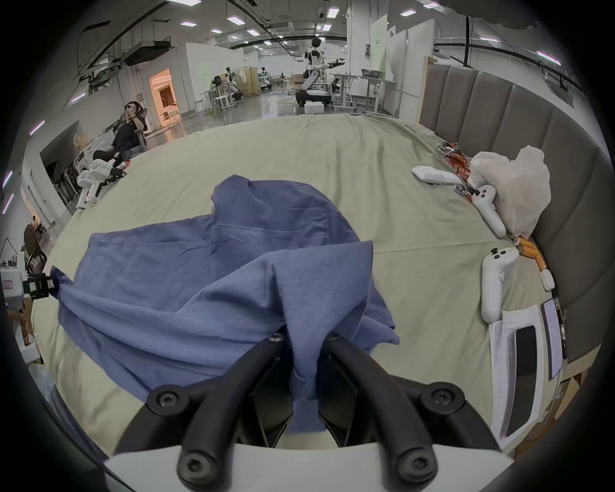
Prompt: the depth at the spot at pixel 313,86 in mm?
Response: About 2882 mm.

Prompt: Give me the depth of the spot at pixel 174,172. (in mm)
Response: About 408 mm.

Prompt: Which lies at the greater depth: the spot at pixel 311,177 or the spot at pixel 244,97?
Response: The spot at pixel 244,97.

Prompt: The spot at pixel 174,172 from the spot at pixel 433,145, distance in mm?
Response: About 812 mm.

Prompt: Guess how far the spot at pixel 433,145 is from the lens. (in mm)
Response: About 450 mm.

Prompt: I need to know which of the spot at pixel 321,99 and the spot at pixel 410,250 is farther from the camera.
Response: The spot at pixel 321,99.

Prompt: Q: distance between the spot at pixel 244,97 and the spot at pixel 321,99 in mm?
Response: About 3787 mm.

